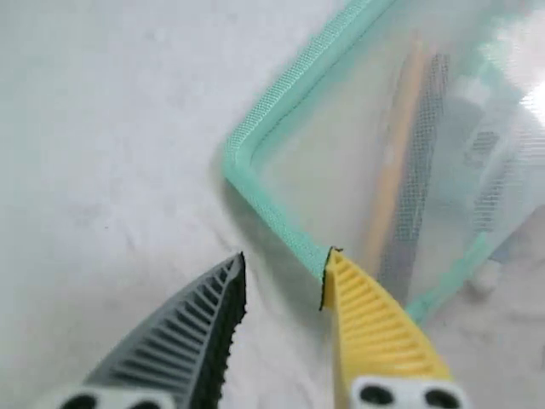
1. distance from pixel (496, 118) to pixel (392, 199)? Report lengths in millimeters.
Around 68 millimetres, point to point.
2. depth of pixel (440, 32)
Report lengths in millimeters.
About 215 millimetres.
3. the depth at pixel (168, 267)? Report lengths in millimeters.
Its depth is about 220 millimetres.
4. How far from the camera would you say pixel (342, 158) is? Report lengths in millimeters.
About 213 millimetres.
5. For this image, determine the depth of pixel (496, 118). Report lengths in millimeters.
That's 200 millimetres.
